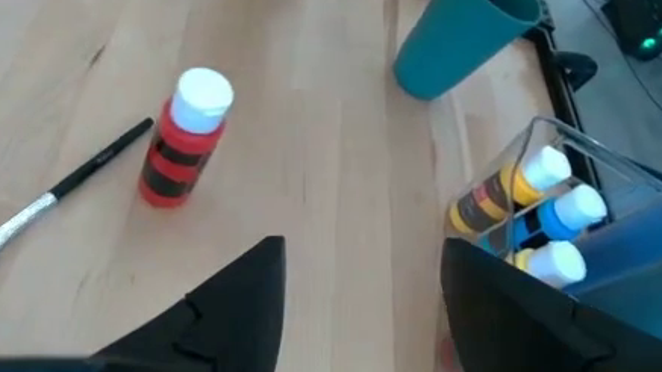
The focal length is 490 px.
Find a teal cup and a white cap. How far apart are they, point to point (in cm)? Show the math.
Teal cup: at (461, 27), depth ≈ 40.9 cm
White cap: at (203, 99), depth ≈ 23.9 cm
Difference in the image plane ≈ 19.3 cm
Depth difference = 40.9 - 23.9 = 17.0 cm
Distance = √(difference in the image plane² + depth difference²) = √(19.3² + 17.0²) = 25.7 cm
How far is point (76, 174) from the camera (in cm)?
28.8
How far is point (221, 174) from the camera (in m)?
0.338
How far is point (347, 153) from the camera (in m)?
0.402
